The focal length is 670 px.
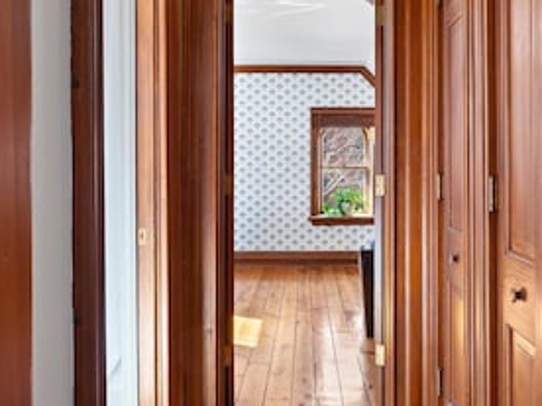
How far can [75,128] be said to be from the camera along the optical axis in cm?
151

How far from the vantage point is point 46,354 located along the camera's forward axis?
134cm

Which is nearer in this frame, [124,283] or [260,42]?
[124,283]

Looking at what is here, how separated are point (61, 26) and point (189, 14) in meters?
1.56

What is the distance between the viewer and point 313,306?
6.23m

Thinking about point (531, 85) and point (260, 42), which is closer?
point (531, 85)

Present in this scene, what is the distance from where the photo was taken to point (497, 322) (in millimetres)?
2009

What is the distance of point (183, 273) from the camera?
2934 millimetres

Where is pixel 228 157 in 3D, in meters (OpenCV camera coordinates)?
(-0.20, -0.22, 3.22)

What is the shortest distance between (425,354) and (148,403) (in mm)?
1185

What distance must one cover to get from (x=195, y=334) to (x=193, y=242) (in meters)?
0.41

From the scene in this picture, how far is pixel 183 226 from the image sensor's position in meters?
2.94

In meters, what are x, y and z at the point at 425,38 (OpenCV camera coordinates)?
(0.68, -0.72, 2.88)

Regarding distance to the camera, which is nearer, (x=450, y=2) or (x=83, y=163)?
(x=83, y=163)

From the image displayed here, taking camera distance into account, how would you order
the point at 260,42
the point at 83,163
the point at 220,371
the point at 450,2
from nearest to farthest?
1. the point at 83,163
2. the point at 450,2
3. the point at 220,371
4. the point at 260,42

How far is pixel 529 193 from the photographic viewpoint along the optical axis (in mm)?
1715

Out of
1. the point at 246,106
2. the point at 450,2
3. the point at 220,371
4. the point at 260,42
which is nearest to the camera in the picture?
the point at 450,2

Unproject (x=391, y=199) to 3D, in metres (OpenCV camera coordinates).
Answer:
(0.55, -0.02, 3.03)

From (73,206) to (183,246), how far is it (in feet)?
4.73

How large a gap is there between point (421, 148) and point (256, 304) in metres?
3.69

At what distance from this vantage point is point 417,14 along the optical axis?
2.94 meters

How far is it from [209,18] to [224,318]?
4.54 feet

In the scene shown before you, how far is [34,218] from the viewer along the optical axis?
1248 millimetres
